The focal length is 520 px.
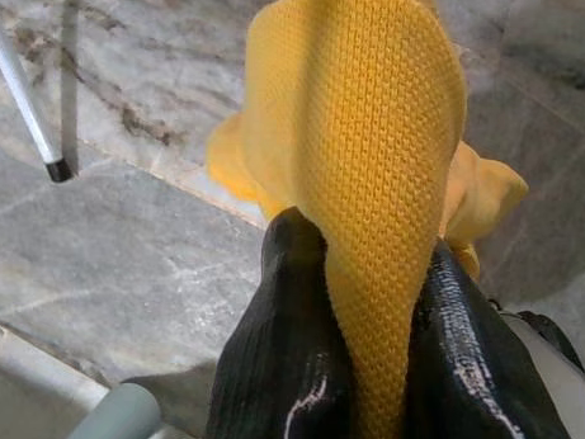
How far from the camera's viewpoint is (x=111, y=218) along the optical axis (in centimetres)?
72.7

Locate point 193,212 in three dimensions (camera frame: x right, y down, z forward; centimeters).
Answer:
(-13.1, -1.0, 69.8)

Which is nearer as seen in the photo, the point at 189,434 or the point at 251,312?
the point at 251,312

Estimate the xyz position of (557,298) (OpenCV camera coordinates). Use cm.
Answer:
(32.6, 9.8, 62.1)

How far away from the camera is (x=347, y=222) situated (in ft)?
0.203

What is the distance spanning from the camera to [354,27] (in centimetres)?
6.3

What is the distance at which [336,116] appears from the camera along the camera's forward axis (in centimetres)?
6.3

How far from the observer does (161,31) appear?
2.275 ft

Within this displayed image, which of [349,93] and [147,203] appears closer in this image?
[349,93]

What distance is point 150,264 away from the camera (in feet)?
2.359

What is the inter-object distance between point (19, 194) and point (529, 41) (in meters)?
0.717

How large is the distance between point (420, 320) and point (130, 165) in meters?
0.701

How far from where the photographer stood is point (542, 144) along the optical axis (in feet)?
2.003

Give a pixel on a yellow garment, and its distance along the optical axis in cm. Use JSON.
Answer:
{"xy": [354, 150], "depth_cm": 6.1}

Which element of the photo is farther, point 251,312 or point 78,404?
point 78,404

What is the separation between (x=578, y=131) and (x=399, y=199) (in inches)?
25.36

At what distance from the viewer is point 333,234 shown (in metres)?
0.063

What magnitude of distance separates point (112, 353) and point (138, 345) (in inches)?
1.69
